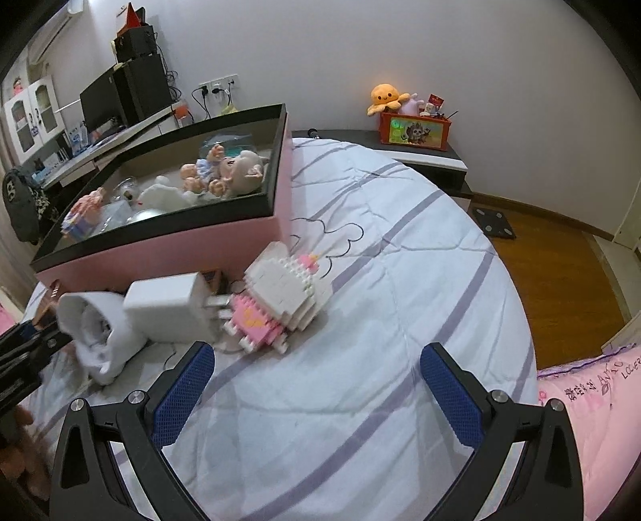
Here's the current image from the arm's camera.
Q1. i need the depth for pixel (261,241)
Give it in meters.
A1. 0.135 meters.

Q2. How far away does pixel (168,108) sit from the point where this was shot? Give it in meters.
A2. 0.938 meters.

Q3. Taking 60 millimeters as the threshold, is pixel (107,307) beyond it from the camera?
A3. Yes.

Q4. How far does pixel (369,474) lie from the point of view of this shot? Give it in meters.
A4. 0.080 meters.

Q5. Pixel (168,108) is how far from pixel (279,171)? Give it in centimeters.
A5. 139.0 centimeters.

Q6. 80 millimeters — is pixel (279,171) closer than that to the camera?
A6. No.

